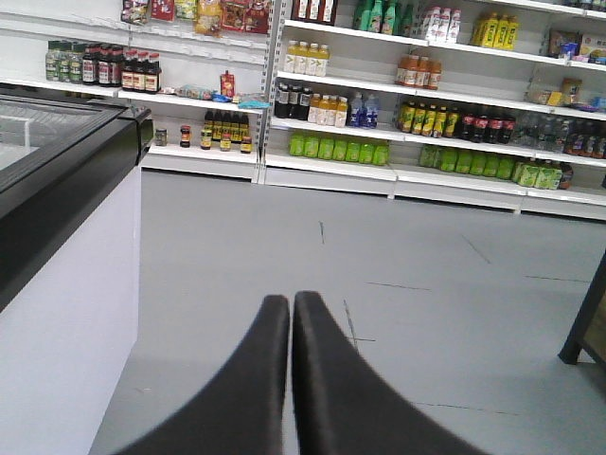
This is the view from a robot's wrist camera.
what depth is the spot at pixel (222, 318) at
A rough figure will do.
166 cm
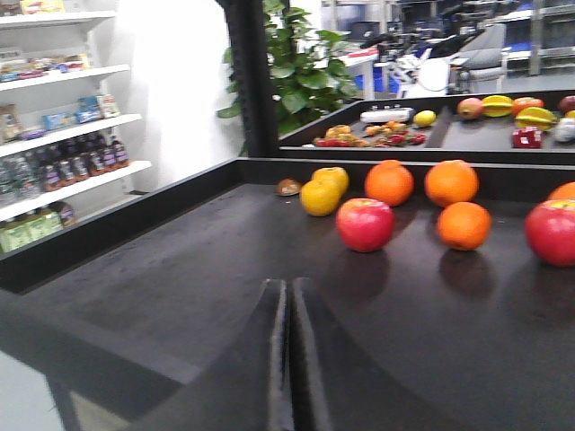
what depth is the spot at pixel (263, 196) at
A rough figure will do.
112 cm
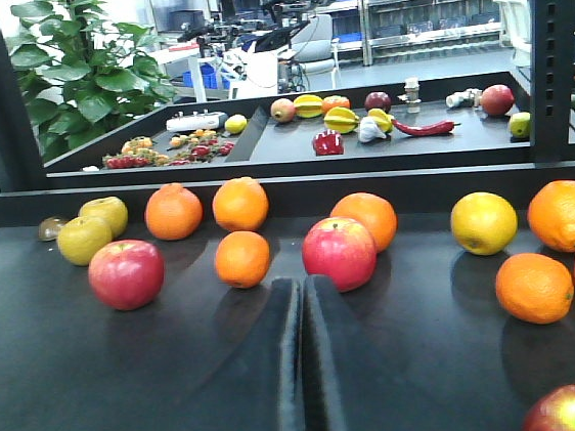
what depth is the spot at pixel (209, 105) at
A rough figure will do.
171 cm
